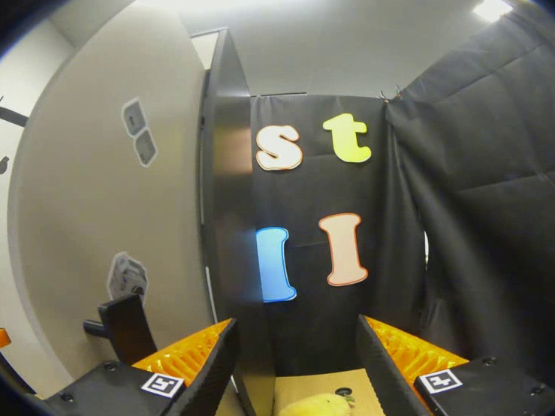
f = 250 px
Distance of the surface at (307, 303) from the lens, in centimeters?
About 79.3 cm.

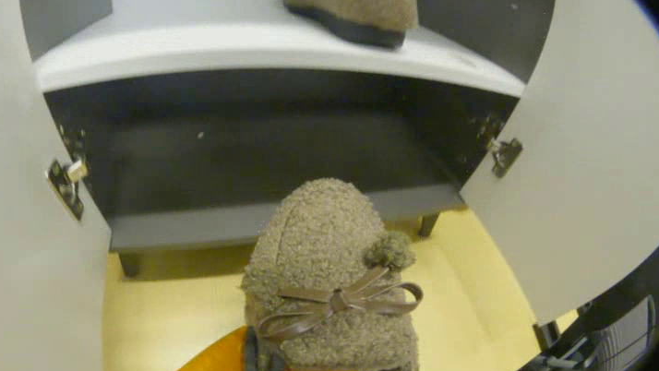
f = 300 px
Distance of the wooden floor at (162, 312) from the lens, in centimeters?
About 28.7 cm.

